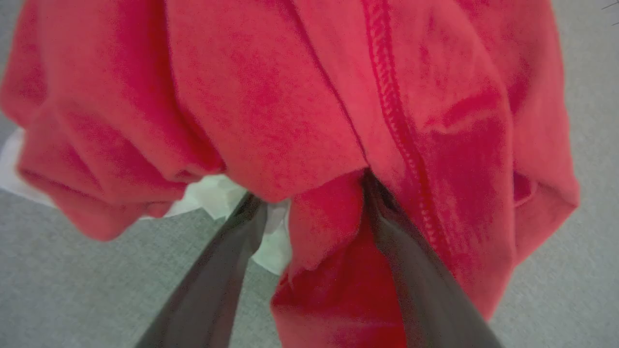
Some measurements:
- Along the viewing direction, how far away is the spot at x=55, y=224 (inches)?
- Roughly 4in.
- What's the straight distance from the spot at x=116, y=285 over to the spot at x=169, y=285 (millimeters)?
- Straight line: 25mm.
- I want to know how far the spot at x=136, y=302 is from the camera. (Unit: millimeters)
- Roughly 103mm from the viewpoint.
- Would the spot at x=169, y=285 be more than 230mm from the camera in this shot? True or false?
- false
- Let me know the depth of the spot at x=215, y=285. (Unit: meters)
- 0.06m from the camera.
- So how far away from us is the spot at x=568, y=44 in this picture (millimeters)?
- About 147mm from the camera.
